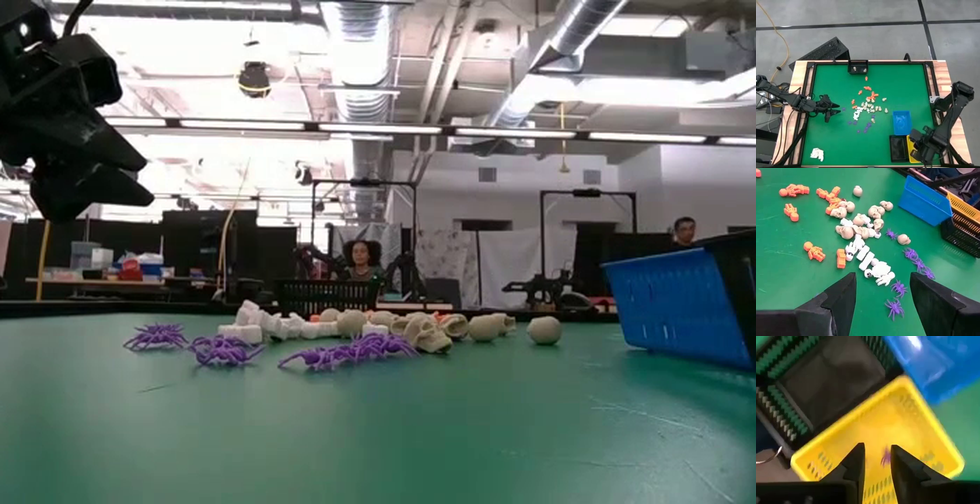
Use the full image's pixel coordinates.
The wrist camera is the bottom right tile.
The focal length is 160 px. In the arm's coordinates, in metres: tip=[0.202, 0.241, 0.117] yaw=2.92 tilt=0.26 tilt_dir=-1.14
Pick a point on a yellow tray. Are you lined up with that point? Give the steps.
Yellow tray: at (901, 419)
Spot straight below the gripper: (882, 426)
Error right in the picture ≈ 0.024 m
Error up in the picture ≈ 0.011 m
Picture right, in the arm's axes = (cos(yaw), sin(yaw)) = (cos(2.92), sin(2.92)) = (-0.976, 0.220)
Picture up, in the arm's axes = (-sin(yaw), cos(yaw)) = (-0.220, -0.976)
Move = error right × picture right + error up × picture up = 0.024 × (-0.976, 0.220) + 0.011 × (-0.220, -0.976) = (-0.026, -0.005) m
Goal = tip + move = (0.202, 0.241) + (-0.026, -0.005) = (0.176, 0.236) m
Length of the move = √((-0.026)² + (-0.005)²) = 0.026 m
Lined up (within 0.02 m)? 0.026 ≥ 0.02, so no
